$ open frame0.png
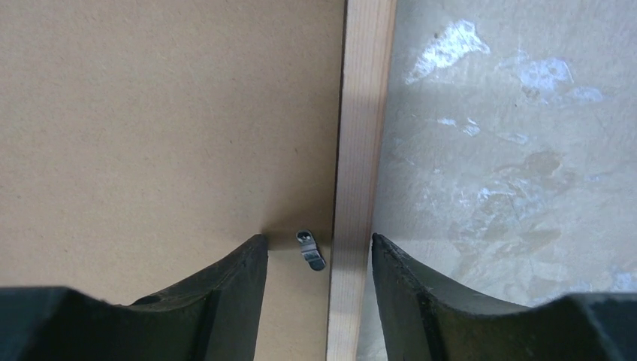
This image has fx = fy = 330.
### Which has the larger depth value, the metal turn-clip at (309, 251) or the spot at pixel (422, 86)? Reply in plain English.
The metal turn-clip at (309, 251) is deeper.

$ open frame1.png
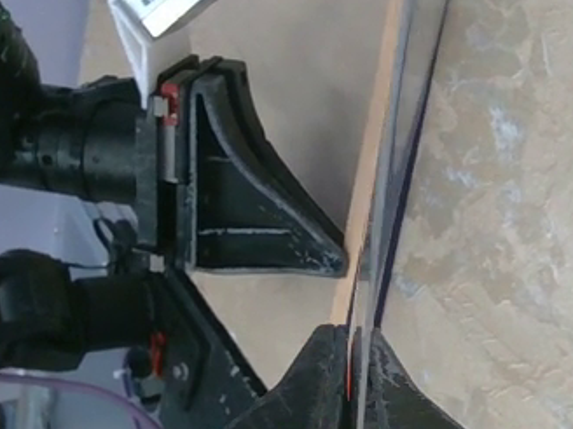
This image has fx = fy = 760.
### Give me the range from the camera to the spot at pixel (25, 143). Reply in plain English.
Looks like 0.384 meters.

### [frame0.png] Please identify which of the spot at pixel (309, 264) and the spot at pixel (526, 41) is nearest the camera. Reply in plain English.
The spot at pixel (526, 41), I think.

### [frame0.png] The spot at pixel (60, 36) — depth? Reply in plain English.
It's 0.129 meters away.

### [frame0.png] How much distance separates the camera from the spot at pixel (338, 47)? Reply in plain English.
Looks like 0.119 meters.

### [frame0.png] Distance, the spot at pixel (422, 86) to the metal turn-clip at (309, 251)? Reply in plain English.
roughly 0.085 meters

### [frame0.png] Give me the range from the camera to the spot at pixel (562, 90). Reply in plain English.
Around 0.121 meters.

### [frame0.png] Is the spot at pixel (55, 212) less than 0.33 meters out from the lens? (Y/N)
Y

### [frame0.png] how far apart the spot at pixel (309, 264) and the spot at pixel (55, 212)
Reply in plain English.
Just about 0.132 meters.

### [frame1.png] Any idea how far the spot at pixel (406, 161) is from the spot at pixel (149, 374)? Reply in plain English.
approx 0.388 meters

